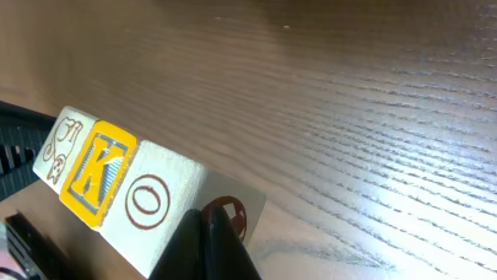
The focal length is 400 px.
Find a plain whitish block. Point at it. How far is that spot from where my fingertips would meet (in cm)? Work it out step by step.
Where the fingertips would meet: at (194, 240), depth: about 9.5 cm
Plain whitish block: at (60, 149), depth: about 15.1 cm
Forward = object depth - fingertip depth = 15.1 - 9.5 = 5.6 cm
Right of the fingertips: about -5.1 cm
Down from the fingertips: about -1.4 cm
Distance = sqrt(forward^2 + right^2 + down^2) = sqrt(5.6^2 + (-5.1)^2 + (-1.4)^2) = 7.7 cm
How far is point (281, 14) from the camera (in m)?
0.217
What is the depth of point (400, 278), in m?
0.188
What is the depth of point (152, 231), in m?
0.110
